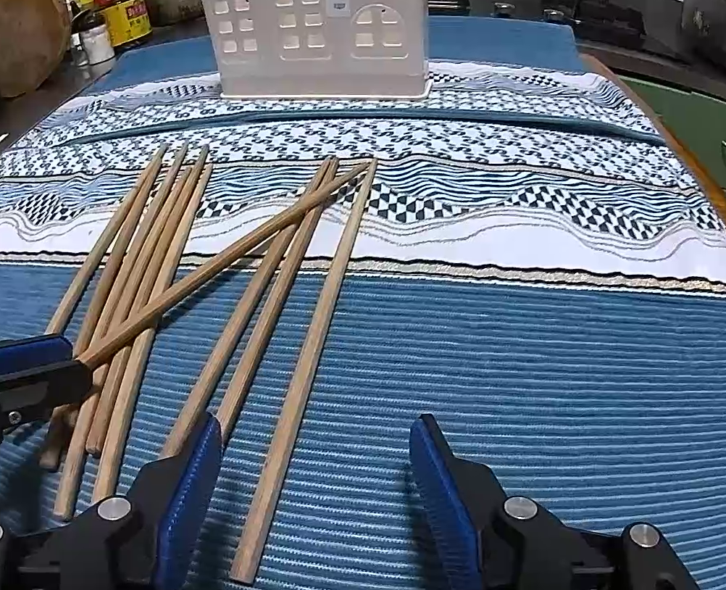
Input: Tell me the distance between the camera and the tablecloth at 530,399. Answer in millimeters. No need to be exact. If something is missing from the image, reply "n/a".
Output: roughly 158 mm
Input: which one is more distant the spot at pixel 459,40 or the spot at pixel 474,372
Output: the spot at pixel 459,40
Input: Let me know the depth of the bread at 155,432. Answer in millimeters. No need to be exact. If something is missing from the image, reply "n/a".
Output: n/a
